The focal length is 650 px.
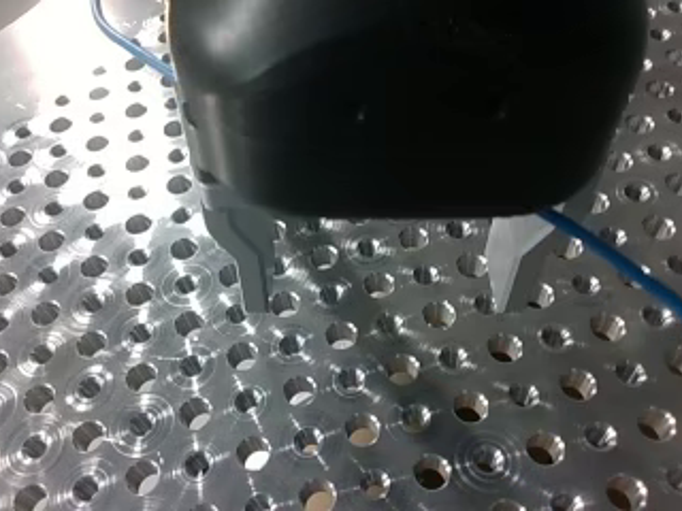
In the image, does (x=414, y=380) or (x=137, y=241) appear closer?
(x=414, y=380)

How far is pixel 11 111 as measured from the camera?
0.827ft

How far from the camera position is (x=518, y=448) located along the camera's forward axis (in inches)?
6.25

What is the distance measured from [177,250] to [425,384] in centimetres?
9.0

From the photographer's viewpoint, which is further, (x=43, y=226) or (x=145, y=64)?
(x=145, y=64)

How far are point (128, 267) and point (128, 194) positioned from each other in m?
0.031

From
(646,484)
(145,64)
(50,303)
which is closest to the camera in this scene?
(646,484)

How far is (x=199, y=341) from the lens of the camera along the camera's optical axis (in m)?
0.185

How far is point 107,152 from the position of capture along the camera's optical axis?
9.24 inches

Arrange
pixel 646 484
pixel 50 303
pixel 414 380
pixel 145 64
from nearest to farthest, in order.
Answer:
1. pixel 646 484
2. pixel 414 380
3. pixel 50 303
4. pixel 145 64

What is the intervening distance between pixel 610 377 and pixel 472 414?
3.7 centimetres

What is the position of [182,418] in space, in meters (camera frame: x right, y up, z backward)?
(-0.042, -0.044, -0.171)

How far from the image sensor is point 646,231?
7.76 inches

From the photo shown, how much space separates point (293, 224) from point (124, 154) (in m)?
0.073

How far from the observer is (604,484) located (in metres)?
0.153

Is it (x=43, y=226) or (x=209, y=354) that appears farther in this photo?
(x=43, y=226)

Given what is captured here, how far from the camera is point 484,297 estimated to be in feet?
0.612

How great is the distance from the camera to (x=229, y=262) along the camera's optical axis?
20.1 cm

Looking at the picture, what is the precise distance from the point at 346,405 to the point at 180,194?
0.096 meters

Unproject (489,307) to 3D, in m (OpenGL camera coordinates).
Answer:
(0.043, -0.015, -0.186)

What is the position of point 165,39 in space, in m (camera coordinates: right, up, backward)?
(-0.072, 0.089, -0.270)

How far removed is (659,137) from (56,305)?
20.0 centimetres

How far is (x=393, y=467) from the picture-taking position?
0.521 ft
